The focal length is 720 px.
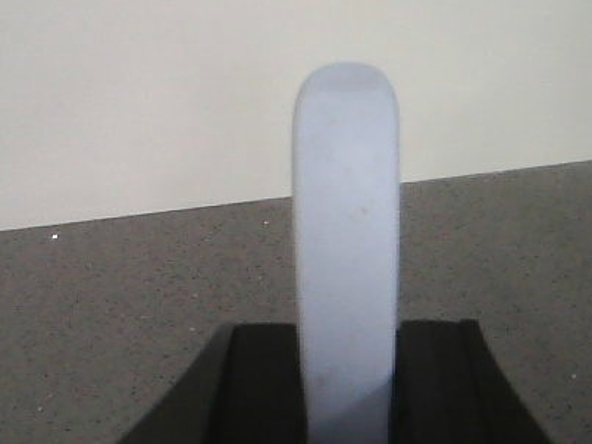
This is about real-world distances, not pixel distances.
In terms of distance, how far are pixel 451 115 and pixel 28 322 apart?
39.1 centimetres

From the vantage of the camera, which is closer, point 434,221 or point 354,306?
point 354,306

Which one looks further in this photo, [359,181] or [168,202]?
[168,202]

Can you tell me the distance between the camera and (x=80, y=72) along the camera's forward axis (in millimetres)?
583

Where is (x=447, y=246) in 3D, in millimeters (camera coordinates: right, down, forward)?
(128, 21, 612)

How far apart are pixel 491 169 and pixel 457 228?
0.325ft

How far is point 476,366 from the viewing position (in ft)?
0.317

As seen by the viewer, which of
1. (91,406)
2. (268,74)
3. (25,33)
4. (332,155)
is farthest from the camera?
(268,74)

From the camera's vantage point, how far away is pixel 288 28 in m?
0.583

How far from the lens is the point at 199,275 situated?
600 mm

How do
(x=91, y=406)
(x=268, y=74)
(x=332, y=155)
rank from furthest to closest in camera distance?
(x=268, y=74), (x=91, y=406), (x=332, y=155)

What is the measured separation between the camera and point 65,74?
1.910ft

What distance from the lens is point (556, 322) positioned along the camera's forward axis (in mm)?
533

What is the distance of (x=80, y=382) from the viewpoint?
20.47 inches

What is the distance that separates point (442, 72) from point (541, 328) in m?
0.236

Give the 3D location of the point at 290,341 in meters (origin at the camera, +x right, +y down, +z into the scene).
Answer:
(-0.001, 0.017, 0.105)

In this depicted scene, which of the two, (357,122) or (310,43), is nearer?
(357,122)

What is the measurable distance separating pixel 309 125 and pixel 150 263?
1.784 ft

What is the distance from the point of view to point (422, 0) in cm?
58.3

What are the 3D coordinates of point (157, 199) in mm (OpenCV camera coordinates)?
(-124, -20, 665)

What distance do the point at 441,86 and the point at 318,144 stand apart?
570 millimetres

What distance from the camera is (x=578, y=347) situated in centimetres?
51.2

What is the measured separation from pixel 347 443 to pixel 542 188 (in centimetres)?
61.8
